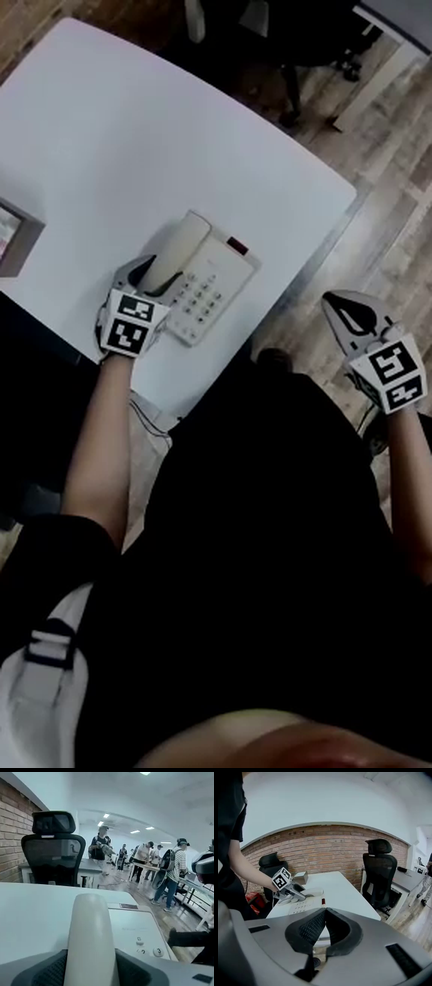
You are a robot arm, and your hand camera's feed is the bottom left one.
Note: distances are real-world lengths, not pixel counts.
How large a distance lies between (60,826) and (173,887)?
242.1 centimetres

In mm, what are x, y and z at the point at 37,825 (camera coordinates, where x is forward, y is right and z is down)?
(601, -496, -431)

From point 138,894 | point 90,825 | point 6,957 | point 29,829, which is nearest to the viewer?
point 6,957

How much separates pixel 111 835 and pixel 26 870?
16.072ft

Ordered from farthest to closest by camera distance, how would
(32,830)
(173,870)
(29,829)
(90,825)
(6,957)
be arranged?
(90,825) > (173,870) > (29,829) > (32,830) > (6,957)

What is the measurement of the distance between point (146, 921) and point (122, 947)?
0.257ft

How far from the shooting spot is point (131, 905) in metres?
0.200

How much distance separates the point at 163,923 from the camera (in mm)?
1551

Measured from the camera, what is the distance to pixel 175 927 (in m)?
1.468

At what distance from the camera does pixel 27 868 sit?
0.770m

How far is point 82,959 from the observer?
0.072 meters

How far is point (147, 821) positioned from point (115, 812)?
3.461ft

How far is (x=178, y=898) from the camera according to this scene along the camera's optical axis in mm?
2561

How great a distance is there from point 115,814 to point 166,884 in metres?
2.432

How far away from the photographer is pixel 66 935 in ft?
0.575

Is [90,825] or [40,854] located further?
[90,825]

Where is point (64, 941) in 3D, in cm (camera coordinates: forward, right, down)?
(16.1, -8.7, 12.7)

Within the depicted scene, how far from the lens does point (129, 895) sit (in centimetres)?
45.3

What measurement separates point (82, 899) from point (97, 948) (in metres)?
0.069

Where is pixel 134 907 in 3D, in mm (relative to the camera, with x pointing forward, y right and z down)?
(196, 58, 58)

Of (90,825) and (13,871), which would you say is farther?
(90,825)

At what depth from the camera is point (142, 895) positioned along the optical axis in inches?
104.98

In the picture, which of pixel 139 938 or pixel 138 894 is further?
pixel 138 894
